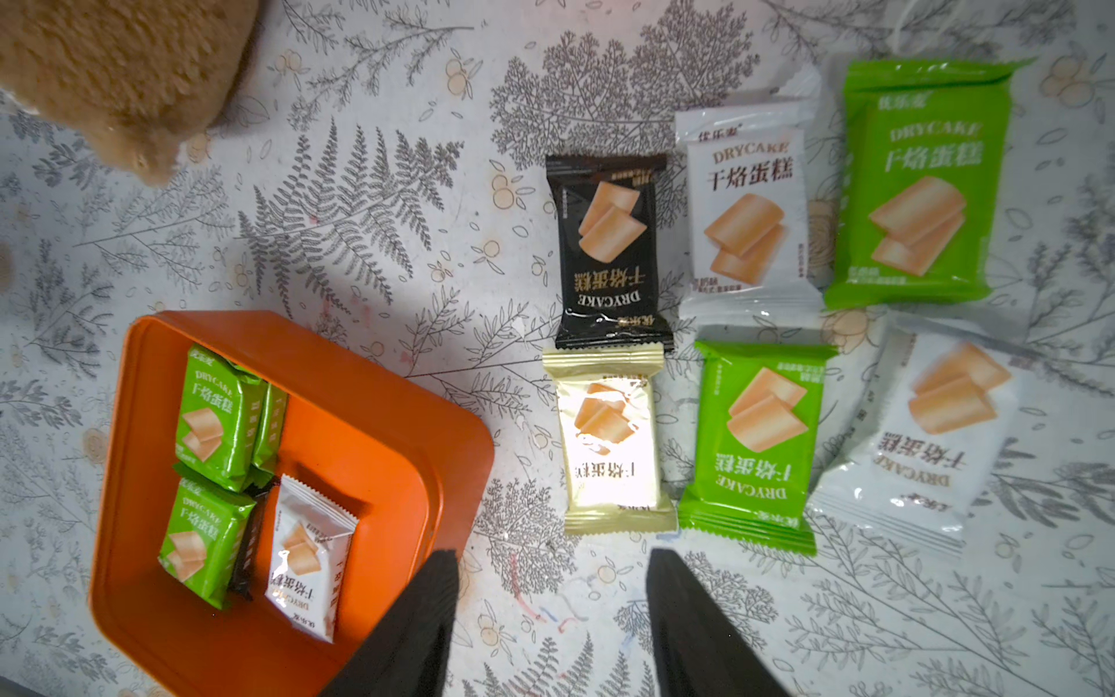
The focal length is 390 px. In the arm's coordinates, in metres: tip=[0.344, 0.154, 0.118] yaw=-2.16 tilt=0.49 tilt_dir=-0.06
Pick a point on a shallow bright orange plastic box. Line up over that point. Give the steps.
Shallow bright orange plastic box: at (361, 387)
Going straight down, the gripper lands at: (604, 458)
Offset right in the picture ~ -0.118 m
Offset up in the picture ~ 0.028 m
Picture right, in the arm's axes = (cos(yaw), sin(yaw)) = (cos(-2.16), sin(-2.16)) = (-0.556, -0.831)
Picture up, in the arm's axes = (-sin(yaw), cos(yaw)) = (0.831, -0.556)
Move = offset right * picture right + offset up * picture up = -0.118 * (-0.556, -0.831) + 0.028 * (0.831, -0.556) = (0.089, 0.082) m
Target = tip + move = (0.344, 0.154) + (0.089, 0.082) = (0.433, 0.236) m
Length of the move = sqrt(0.089**2 + 0.082**2) = 0.121 m
Lined up before moving (within 0.02 m)? 0.121 >= 0.02, so no
